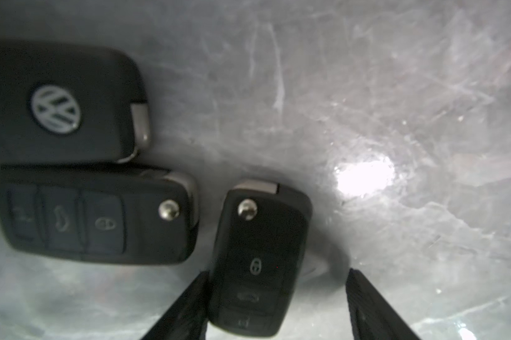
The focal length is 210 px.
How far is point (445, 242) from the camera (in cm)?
9.4
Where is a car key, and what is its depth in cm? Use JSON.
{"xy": [260, 258], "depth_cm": 7.5}
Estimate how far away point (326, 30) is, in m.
0.070
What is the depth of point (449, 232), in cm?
9.2
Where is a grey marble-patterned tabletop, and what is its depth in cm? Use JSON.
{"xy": [415, 104], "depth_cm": 7.7}
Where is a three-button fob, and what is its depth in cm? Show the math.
Location: (95, 214)
Edge pixels: (94, 261), (98, 168)
Span in the image = sqrt((98 - 94)^2 + (261 - 168)^2) = 93 px
True span ≈ 3.0 cm
Distance = focal length * true span / span in the image = 210 * 3.0 / 93 = 6.8 cm
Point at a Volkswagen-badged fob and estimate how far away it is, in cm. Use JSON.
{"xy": [67, 104], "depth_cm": 6.0}
